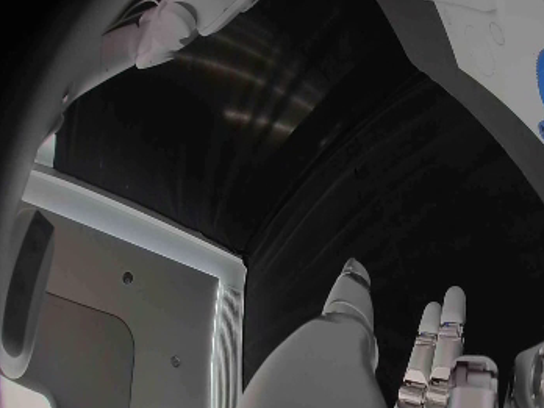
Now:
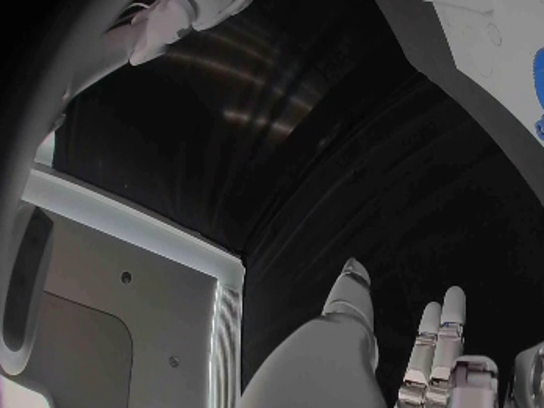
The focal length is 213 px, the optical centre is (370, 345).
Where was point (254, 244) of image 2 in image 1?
[255, 244]
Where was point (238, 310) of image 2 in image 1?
[240, 309]
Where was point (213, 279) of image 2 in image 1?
[214, 278]
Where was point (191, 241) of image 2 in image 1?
[192, 241]
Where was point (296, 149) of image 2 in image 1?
[297, 148]
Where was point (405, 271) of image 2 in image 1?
[406, 271]
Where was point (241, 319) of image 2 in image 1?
[243, 319]
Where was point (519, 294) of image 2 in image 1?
[521, 295]
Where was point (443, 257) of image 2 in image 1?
[444, 257]
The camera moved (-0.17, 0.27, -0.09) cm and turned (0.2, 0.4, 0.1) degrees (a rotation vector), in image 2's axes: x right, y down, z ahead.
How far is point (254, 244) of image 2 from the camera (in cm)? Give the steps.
Same point in image 1: (255, 244)
Lens distortion: too large to triangulate
Estimated depth ≈ 120.3 cm
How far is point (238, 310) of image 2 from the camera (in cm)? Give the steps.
Same point in image 1: (240, 309)
Lens distortion: too large to triangulate
Estimated depth ≈ 119.1 cm
